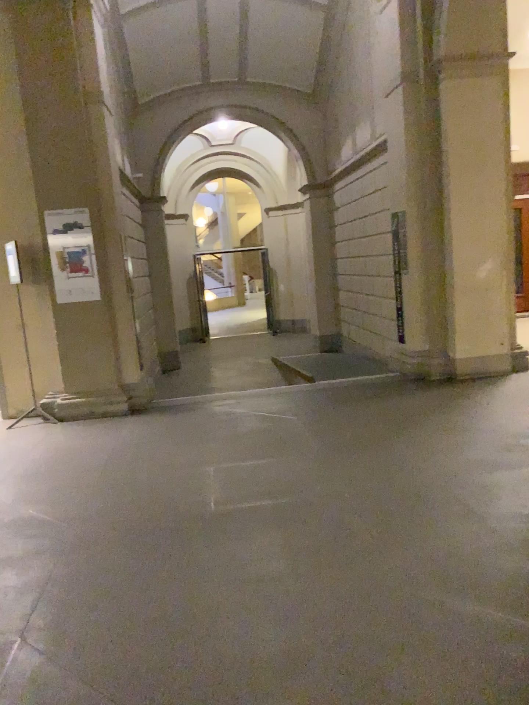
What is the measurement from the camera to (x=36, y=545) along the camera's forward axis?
3154mm

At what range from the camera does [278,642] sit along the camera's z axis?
2.20 meters

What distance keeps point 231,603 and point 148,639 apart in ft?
1.21

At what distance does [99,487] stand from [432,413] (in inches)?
109

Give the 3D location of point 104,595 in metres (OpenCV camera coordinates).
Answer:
(-0.71, 1.12, 2.61)

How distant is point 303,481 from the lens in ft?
12.2

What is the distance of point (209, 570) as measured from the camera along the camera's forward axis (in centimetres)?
275

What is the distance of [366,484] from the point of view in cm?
359

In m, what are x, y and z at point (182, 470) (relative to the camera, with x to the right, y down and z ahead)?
(-0.57, 0.88, 4.10)

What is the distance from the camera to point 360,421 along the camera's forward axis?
4.90 m

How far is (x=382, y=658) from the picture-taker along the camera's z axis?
2059mm

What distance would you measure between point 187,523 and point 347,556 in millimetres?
959

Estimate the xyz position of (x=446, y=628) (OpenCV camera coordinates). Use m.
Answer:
(0.69, 1.06, 2.19)

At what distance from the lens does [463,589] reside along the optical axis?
7.93ft

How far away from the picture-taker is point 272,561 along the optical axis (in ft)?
9.11

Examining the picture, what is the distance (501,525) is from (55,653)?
6.92 feet
